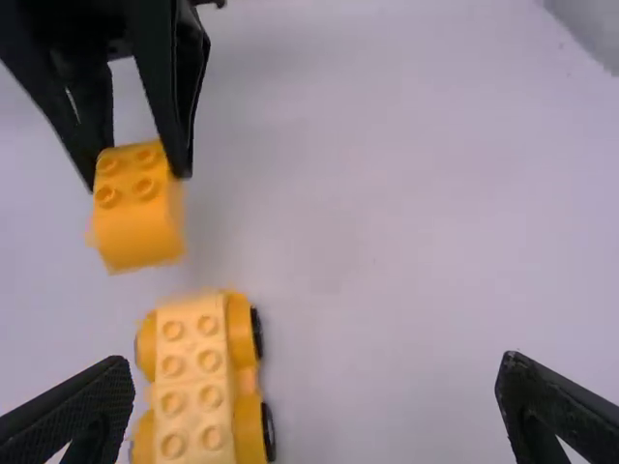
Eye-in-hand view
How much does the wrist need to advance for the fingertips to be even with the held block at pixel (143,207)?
Estimated 2.8 inches.
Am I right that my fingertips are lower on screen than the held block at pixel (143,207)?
Yes.
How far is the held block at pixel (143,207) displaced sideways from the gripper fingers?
Estimate: 2.7 inches to the left.
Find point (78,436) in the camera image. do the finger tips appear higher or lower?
In the camera image, the finger tips appear higher than point (78,436).
